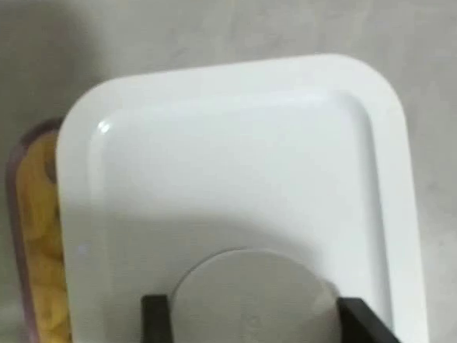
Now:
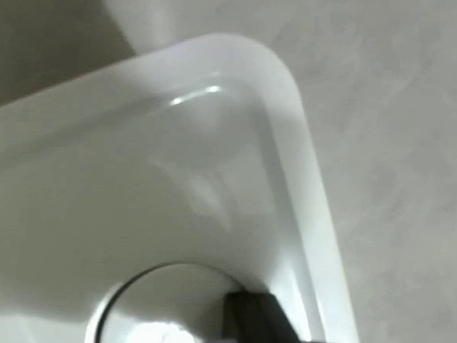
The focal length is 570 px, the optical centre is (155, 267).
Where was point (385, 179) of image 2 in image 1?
hidden
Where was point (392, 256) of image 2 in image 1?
[428, 169]
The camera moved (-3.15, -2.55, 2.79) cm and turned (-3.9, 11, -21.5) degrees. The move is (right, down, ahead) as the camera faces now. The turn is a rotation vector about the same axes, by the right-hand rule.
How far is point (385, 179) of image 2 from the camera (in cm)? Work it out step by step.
In image 1: hidden, so can't triangulate
Depth ≈ 34.2 cm
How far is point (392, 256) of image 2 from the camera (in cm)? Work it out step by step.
In image 1: (428, 169)
Lens distortion: small
With the camera's turn undone = (428, 169) rotated by (3.9, -11, 21.5) degrees = (329, 219)
Parallax in x = 329 − 392 = -63 px
Pixels from centre = 329 − 155 = 174 px
Depth = (focal length × move right − pixels from centre × move ahead) / parallax = (570 × (-3.15) − 174 × 2.79) / (-63) = (-1795.5 − 485.46) / (-63) = -2280.96 / (-63) = 36.2 cm
